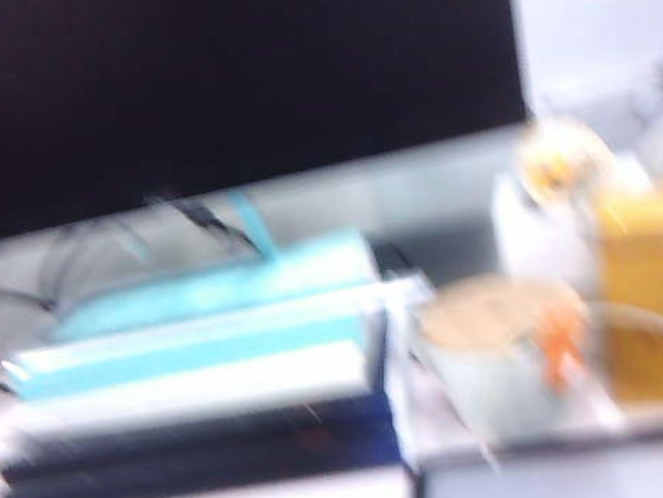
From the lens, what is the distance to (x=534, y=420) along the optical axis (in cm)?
38.3

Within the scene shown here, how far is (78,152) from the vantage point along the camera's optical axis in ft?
1.526

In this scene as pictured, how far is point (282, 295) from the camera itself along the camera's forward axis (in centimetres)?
46.8

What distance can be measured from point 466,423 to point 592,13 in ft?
1.391

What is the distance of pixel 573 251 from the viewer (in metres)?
0.435

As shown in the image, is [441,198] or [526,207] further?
[441,198]

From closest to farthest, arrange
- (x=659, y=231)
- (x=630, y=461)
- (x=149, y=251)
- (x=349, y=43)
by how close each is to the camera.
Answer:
(x=630, y=461)
(x=659, y=231)
(x=349, y=43)
(x=149, y=251)

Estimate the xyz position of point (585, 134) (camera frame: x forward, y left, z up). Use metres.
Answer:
(0.439, -0.176, 0.079)

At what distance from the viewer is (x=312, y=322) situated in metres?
0.427

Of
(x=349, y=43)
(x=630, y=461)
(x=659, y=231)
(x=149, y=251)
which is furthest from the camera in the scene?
(x=149, y=251)

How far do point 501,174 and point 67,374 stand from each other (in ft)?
1.369

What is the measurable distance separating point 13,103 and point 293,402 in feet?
0.938

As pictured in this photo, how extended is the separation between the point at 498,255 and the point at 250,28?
1.110 ft

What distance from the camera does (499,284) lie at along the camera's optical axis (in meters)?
0.432

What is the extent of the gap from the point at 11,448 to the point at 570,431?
0.386m

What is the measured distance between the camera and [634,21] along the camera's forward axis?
60.9 cm

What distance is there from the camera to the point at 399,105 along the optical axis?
437 millimetres

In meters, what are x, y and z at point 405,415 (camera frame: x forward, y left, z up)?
(0.417, -0.049, -0.111)

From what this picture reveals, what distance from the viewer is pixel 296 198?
64.0 centimetres

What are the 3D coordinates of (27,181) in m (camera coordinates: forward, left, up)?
(0.475, 0.223, 0.049)

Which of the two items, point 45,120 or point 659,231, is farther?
point 45,120

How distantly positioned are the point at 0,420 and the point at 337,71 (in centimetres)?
46.6

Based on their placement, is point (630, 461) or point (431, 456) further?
point (431, 456)
